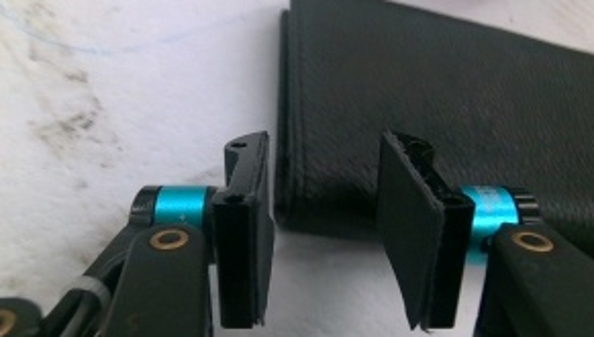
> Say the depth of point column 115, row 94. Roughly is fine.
Point column 115, row 94 sits about 13 cm away.
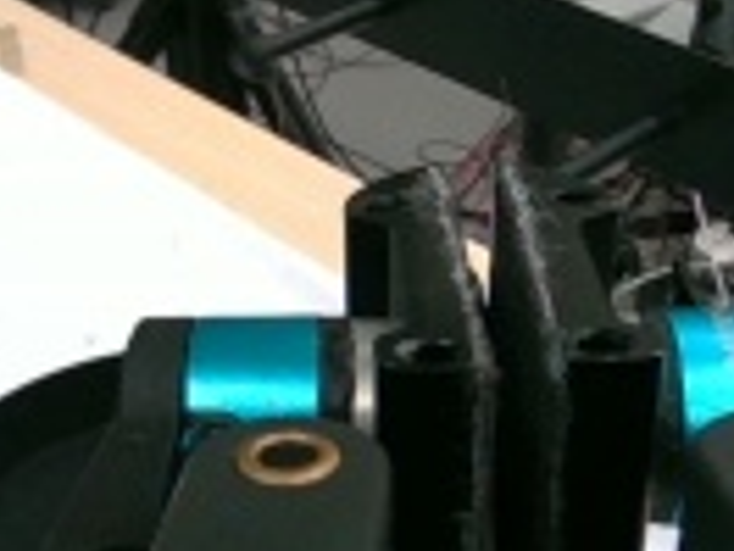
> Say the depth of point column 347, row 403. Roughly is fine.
Point column 347, row 403 sits about 9 cm away.
